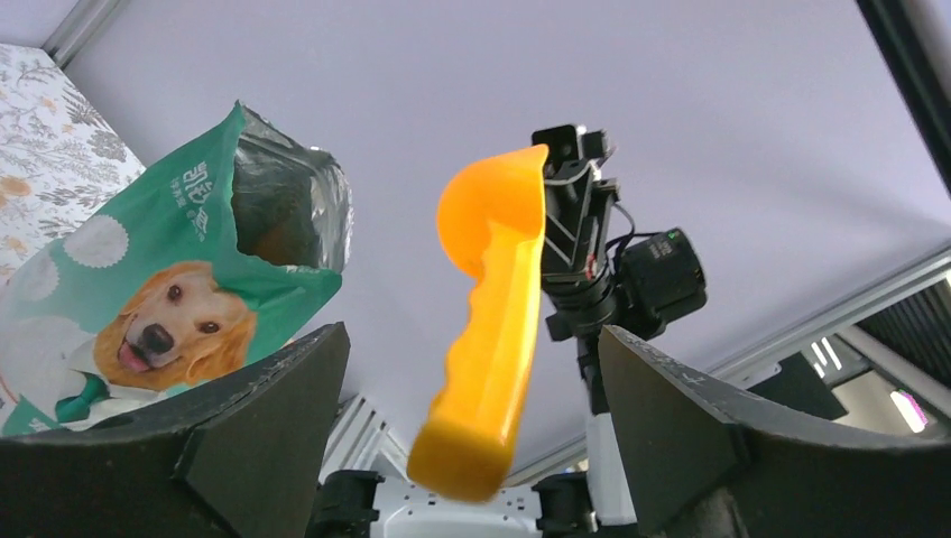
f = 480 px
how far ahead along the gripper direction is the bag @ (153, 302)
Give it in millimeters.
118 millimeters

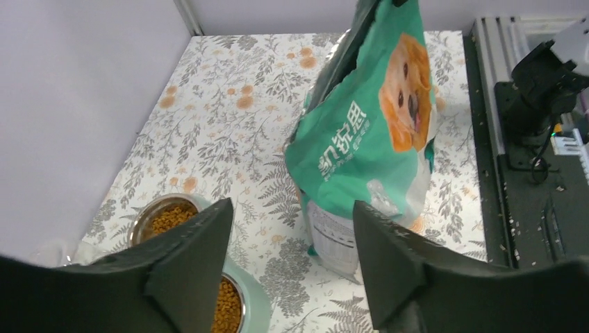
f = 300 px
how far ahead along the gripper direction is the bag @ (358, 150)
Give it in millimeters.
79 millimeters

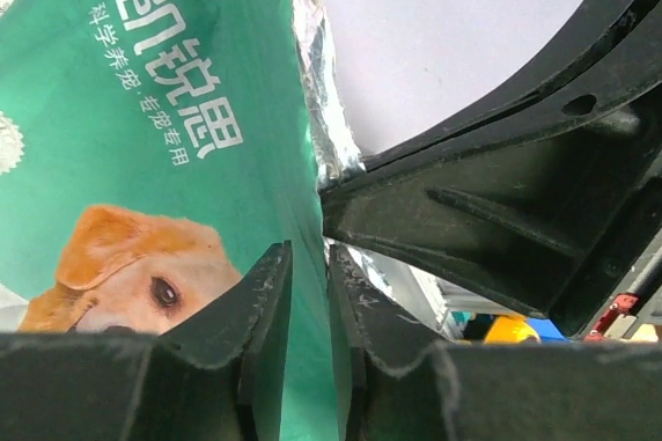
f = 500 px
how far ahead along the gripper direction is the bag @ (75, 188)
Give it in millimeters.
41 millimeters

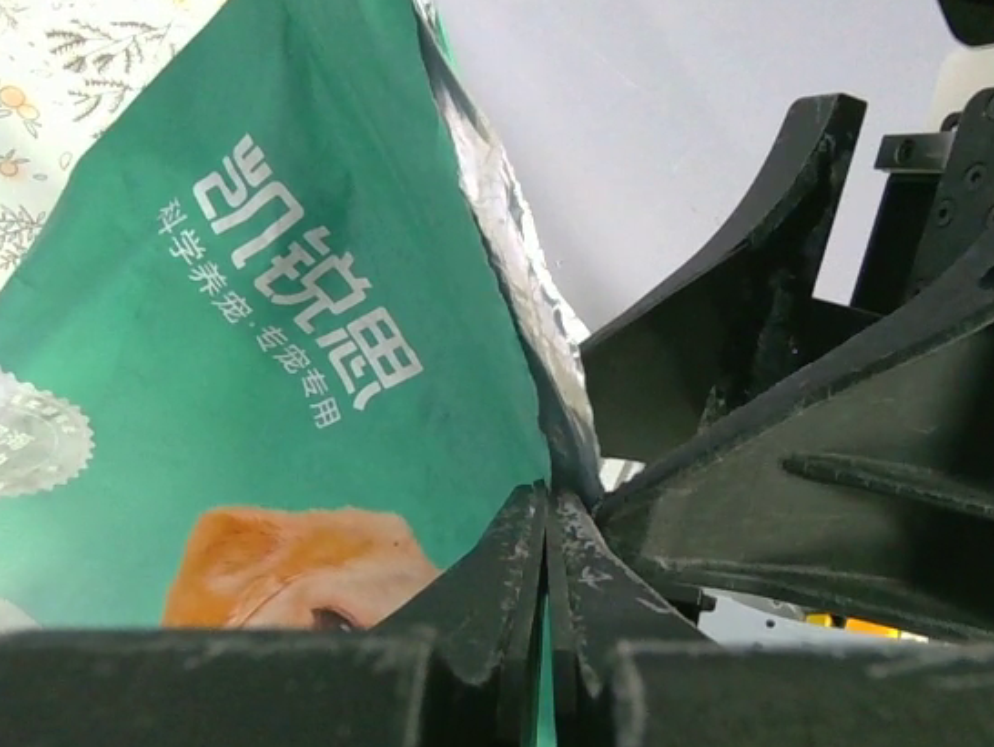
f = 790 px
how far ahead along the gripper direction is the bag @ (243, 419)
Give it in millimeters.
28 millimeters

